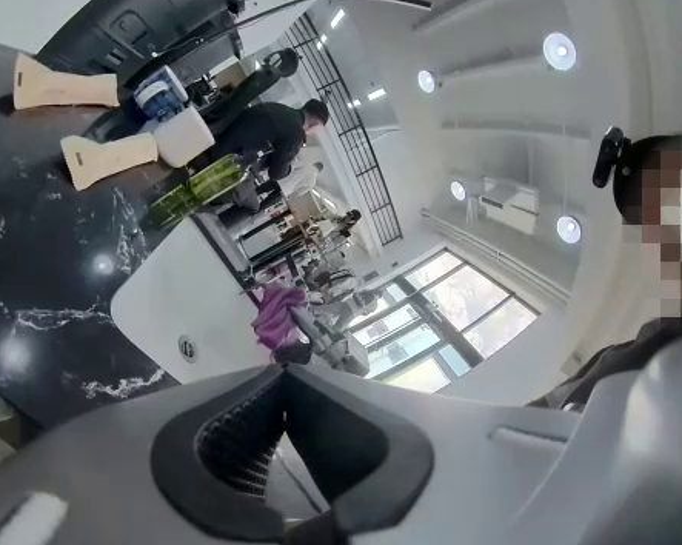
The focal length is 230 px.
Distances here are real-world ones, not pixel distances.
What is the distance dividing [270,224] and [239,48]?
196.7 centimetres

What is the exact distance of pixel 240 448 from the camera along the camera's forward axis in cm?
7.2

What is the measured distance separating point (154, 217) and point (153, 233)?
0.101 ft

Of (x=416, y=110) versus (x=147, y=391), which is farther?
(x=416, y=110)

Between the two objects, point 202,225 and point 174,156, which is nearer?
point 174,156

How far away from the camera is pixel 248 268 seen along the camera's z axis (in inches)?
20.59

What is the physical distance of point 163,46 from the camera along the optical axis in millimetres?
570

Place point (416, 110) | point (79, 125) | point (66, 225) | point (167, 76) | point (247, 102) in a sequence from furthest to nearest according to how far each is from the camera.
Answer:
point (416, 110) → point (247, 102) → point (167, 76) → point (79, 125) → point (66, 225)

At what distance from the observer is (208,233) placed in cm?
39.3

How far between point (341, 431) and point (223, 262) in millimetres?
430

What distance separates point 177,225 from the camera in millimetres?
282

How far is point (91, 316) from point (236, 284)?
1.139 ft

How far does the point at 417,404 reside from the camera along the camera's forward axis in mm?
78

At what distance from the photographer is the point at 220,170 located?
0.37 metres

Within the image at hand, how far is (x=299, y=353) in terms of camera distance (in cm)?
39.8

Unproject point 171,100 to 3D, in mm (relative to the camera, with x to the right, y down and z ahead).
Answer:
(-275, -297, 263)

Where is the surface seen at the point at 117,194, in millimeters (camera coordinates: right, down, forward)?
(-226, -78, 160)

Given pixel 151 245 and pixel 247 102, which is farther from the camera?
pixel 247 102

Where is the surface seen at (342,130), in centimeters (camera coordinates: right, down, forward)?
(17.7, -357.8, 532.1)

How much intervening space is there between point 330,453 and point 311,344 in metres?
0.34

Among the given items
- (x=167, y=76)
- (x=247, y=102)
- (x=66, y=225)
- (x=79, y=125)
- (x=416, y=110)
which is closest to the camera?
(x=66, y=225)

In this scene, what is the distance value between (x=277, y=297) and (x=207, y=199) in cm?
24.6

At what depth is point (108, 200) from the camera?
14.4cm
